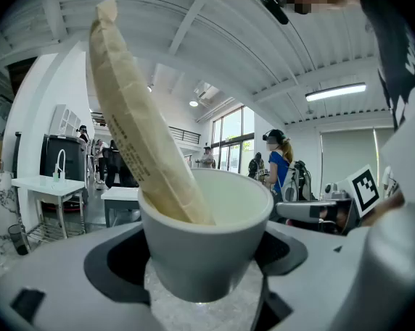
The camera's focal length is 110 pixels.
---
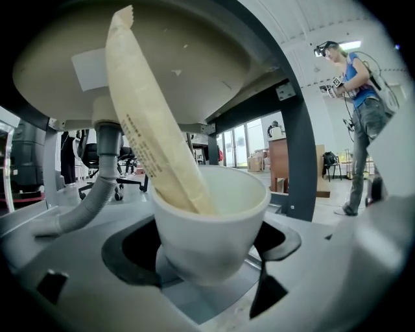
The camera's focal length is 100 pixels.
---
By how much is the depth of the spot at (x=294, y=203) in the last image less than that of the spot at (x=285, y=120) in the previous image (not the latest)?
2.78 m

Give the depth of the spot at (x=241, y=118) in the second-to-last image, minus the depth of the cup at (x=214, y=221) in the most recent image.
5.30 m

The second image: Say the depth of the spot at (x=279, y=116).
2.79 m

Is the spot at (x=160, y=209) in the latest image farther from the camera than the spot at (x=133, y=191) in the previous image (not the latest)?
no

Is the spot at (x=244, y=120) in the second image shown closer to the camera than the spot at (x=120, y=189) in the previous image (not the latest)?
yes

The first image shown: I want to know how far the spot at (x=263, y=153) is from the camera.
3.92 m

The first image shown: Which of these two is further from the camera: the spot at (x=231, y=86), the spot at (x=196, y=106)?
the spot at (x=196, y=106)

